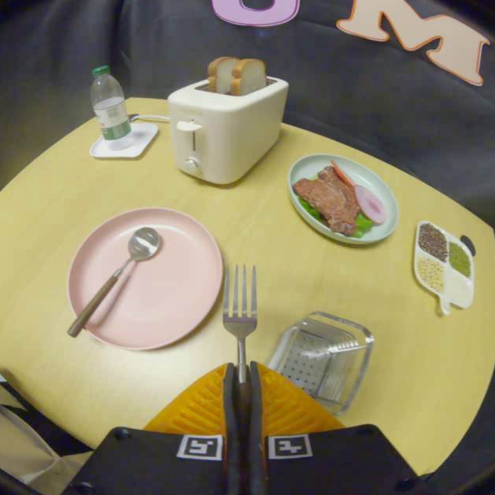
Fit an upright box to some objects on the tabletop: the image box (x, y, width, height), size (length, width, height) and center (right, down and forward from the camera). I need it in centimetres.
pink plate: [68, 208, 155, 142]; [21.7, 21.0, 2.3]; [-13.9, 3.5, 31.3] cm

